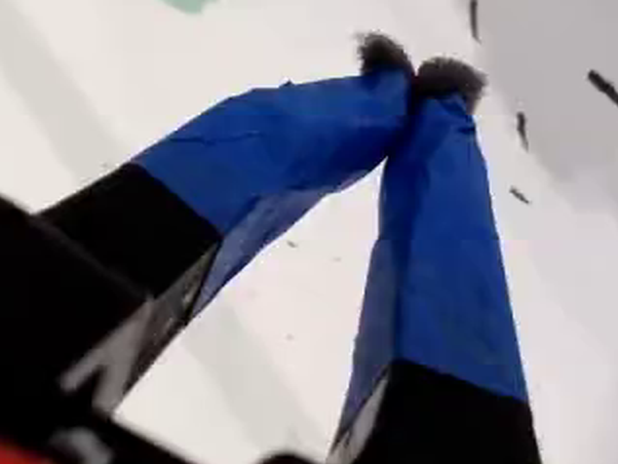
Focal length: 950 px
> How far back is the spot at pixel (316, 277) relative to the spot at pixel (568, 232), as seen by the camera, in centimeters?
6.5
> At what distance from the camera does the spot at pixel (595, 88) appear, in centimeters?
19.9
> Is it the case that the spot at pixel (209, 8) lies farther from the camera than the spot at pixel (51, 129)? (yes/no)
no
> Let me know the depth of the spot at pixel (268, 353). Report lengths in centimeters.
30.9
